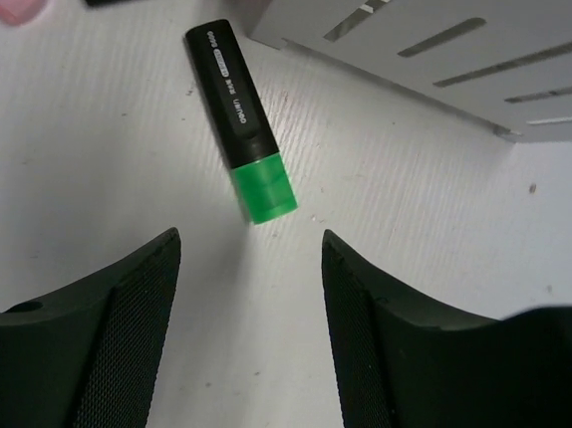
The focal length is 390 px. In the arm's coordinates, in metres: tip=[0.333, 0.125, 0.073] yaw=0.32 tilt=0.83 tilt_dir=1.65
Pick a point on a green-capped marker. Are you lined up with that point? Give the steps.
Green-capped marker: at (237, 111)
Going straight down, the gripper lands at: (222, 214)
Error right in the image ≈ 0.005 m
Error up in the image ≈ 0.054 m
Image right, in the arm's axes = (cos(yaw), sin(yaw)) = (cos(0.32), sin(0.32)) = (0.949, 0.315)
Image up, in the arm's axes = (-sin(yaw), cos(yaw)) = (-0.315, 0.949)
Move = error right · image right + error up · image up = 0.005 · (0.949, 0.315) + 0.054 · (-0.315, 0.949) = (-0.012, 0.053) m
Goal = tip + move = (0.333, 0.125) + (-0.012, 0.053) = (0.321, 0.178) m
Distance to move = √((-0.012)² + 0.053²) = 0.054 m
Lined up (within 0.02 m)? 0.054 ≥ 0.02, so no
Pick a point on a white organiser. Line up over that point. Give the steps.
White organiser: at (478, 30)
Going straight down, the gripper lands at: (222, 214)
Error right in the image ≈ 0.077 m
Error up in the image ≈ 0.077 m
Image right, in the arm's axes = (cos(yaw), sin(yaw)) = (cos(0.32), sin(0.32)) = (0.949, 0.315)
Image up, in the arm's axes = (-sin(yaw), cos(yaw)) = (-0.315, 0.949)
Move = error right · image right + error up · image up = 0.077 · (0.949, 0.315) + 0.077 · (-0.315, 0.949) = (0.049, 0.097) m
Goal = tip + move = (0.333, 0.125) + (0.049, 0.097) = (0.382, 0.222) m
Distance to move = √(0.049² + 0.097²) = 0.109 m
Lined up already (within 0.02 m)? 0.109 ≥ 0.02, so no
